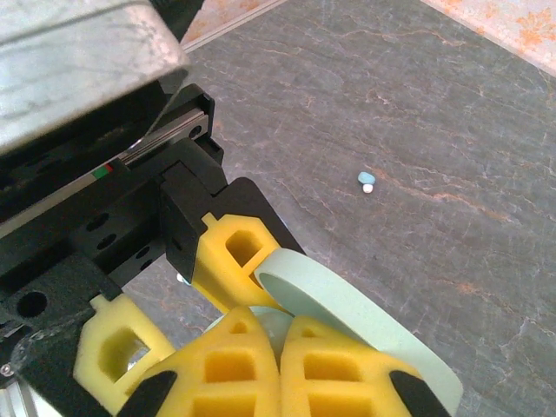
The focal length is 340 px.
**Question:** If I'm looking through this camera, how far away is the point at (166, 300) in cm? Leave out the unit.
**Answer:** 38.0

**Question:** If I'm looking through this camera, how far away is the point at (541, 262) in cm? Leave out the unit.
**Answer:** 36.8

**Question:** If I'm looking through this camera, how far away is the point at (493, 26) in cm? Leave out the unit.
**Answer:** 53.2

**Question:** If I'm looking through this camera, how far away is the point at (266, 350) in cm? Leave out the unit.
**Answer:** 7.1

**Question:** If I'm looking through this camera, how far away is the point at (380, 217) in cm? Leave out the unit.
**Answer:** 40.7

**Question:** If I'm looking through this camera, how far away is the point at (433, 373) in cm? Leave out the unit.
**Answer:** 7.4

**Question:** Distance of the point at (206, 71) from the lens in cm? Leave out the unit.
**Answer:** 55.0

**Question:** Please determine how far apart the point at (541, 262) and the point at (493, 26) are. [cm] Leave out the unit.
**Answer:** 38.6

